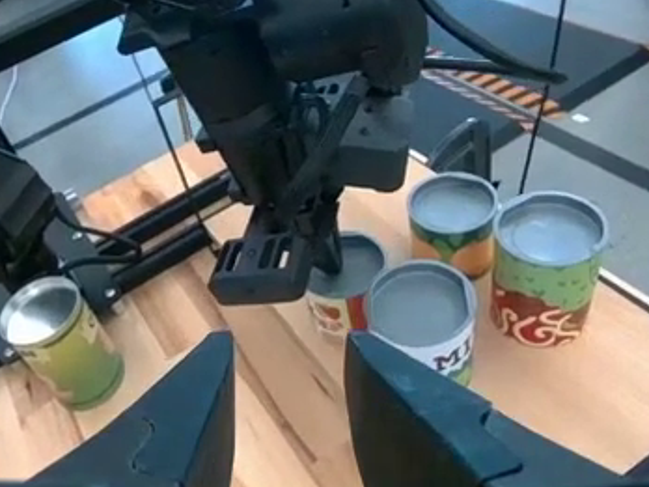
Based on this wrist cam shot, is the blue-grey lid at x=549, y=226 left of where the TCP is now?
No.
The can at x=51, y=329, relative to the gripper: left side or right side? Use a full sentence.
With the gripper as reference, the can at x=51, y=329 sits to the left.
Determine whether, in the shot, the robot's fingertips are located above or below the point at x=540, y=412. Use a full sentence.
The robot's fingertips appear above the point at x=540, y=412 in the shot.
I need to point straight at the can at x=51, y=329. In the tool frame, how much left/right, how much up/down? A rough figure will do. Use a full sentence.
To center the can at x=51, y=329 on the tool axis, the gripper moves 6 inches left and 6 inches down.
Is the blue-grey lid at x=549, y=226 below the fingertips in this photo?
No.
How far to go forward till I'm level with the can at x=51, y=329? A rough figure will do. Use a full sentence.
The along-axis distance from the fingertips to the can at x=51, y=329 works out to 13 inches.
